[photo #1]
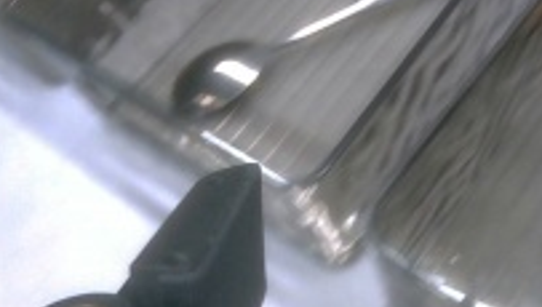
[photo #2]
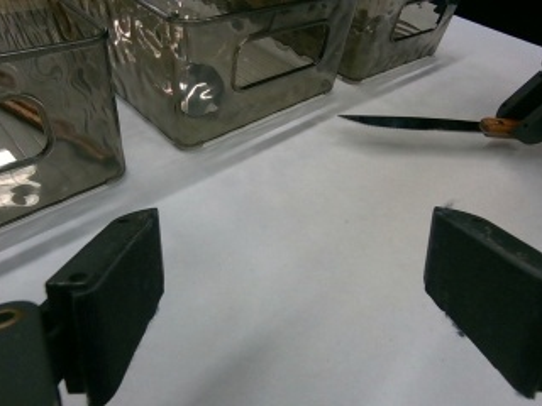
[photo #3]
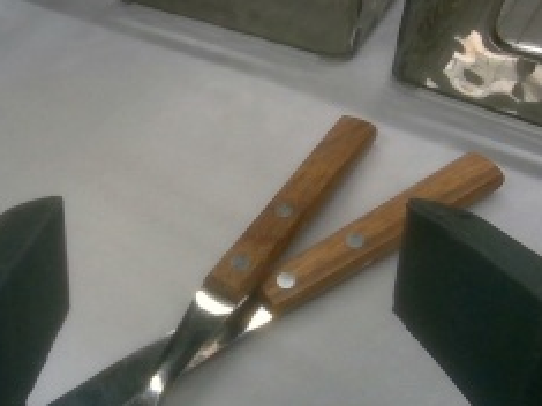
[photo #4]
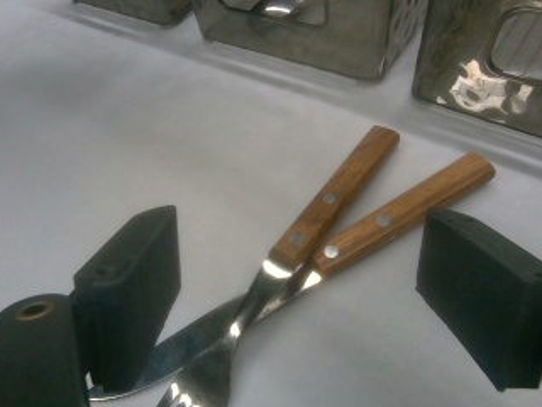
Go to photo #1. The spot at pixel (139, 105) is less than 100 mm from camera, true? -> No
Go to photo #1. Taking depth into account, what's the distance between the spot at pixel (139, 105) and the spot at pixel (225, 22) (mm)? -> Around 125 mm
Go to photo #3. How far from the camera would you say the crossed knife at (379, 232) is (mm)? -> Around 176 mm
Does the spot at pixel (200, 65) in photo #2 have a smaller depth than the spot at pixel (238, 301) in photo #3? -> No
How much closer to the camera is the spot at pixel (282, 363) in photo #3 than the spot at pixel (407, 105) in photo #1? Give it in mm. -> 33 mm
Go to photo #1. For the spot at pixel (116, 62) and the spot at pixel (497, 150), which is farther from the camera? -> The spot at pixel (116, 62)
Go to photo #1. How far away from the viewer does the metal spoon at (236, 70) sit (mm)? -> Around 290 mm
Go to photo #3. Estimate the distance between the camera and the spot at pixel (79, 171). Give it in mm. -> Around 209 mm
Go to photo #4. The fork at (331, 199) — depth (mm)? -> Around 166 mm
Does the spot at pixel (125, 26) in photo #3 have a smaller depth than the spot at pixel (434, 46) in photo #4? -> No
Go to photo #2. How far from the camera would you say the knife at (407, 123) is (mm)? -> Around 268 mm
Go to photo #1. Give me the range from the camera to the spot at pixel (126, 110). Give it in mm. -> Around 251 mm
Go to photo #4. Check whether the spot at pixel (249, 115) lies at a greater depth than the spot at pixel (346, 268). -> Yes
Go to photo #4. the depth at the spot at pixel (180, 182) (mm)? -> Around 206 mm
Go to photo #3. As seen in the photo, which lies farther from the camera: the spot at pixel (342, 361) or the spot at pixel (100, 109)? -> The spot at pixel (100, 109)
